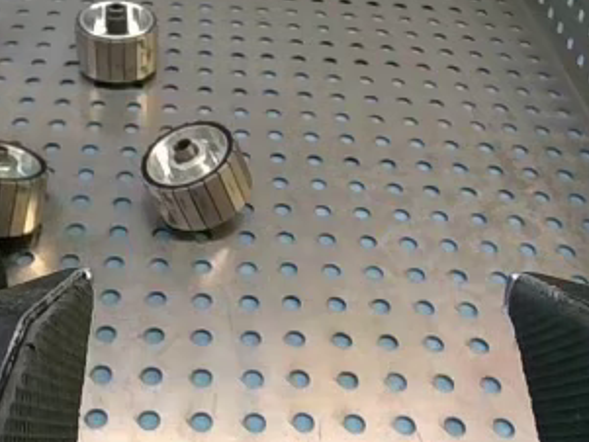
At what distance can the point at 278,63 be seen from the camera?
35.9 cm

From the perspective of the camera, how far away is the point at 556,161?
1.093 feet

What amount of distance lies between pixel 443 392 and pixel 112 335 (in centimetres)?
10.4

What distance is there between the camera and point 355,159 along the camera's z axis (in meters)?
0.316

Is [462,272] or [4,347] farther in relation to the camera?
[462,272]

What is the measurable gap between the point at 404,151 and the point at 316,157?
0.124 ft

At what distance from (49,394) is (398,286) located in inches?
7.84

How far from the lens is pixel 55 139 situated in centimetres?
29.7

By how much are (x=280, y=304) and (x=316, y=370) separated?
0.028 meters

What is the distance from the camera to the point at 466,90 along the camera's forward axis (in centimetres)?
36.4

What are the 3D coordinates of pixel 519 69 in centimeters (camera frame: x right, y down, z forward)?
(10.8, -7.4, 38.4)

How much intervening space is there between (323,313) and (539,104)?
17.1cm

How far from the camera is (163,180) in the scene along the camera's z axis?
0.263 metres

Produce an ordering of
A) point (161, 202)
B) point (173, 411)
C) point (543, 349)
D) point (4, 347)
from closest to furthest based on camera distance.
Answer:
point (4, 347), point (543, 349), point (173, 411), point (161, 202)

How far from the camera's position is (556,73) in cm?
38.5

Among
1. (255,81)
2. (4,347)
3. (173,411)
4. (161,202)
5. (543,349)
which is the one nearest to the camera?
(4,347)

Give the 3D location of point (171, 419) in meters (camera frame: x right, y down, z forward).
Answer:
(-0.036, 0.057, 0.217)

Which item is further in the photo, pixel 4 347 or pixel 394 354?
pixel 394 354

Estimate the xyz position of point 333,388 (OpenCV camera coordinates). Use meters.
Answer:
(0.011, 0.051, 0.234)

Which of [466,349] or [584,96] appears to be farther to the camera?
[584,96]

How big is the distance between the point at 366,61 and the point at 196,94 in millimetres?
89

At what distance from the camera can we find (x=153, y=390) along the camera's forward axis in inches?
8.77

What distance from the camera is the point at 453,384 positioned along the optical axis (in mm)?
243
